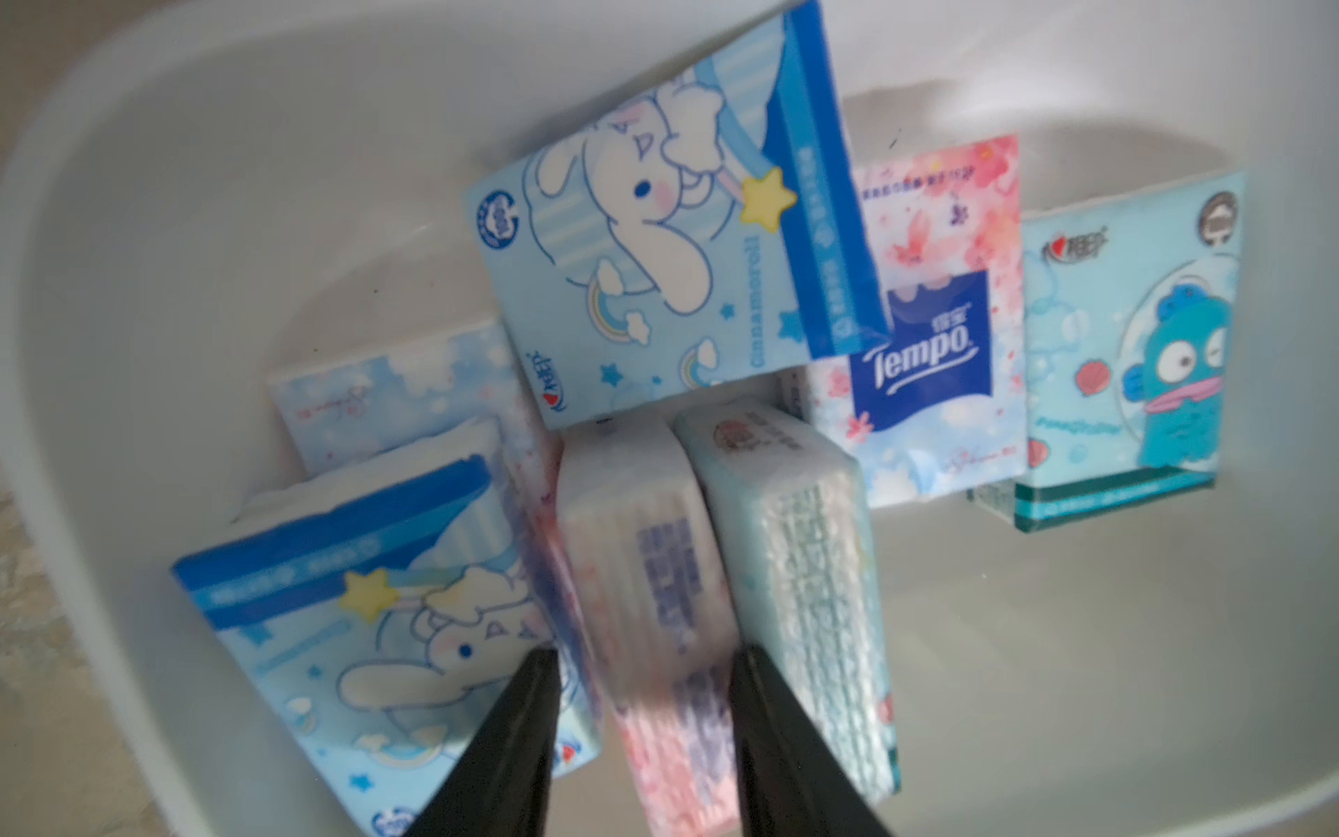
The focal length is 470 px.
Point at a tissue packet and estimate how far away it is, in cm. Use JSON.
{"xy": [671, 236], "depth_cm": 8.6}
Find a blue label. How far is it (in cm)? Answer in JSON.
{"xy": [932, 367], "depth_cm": 10.6}
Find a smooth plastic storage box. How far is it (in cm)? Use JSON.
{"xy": [1085, 692], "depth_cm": 12.1}
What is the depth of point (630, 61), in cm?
7.4
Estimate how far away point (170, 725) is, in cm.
7.5
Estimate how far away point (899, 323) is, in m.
0.103
